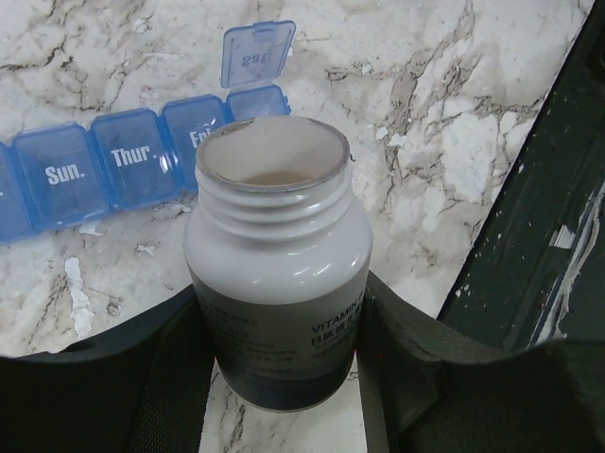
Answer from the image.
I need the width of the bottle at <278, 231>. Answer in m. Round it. Around 0.05 m
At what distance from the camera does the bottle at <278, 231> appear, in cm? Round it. Around 8 cm
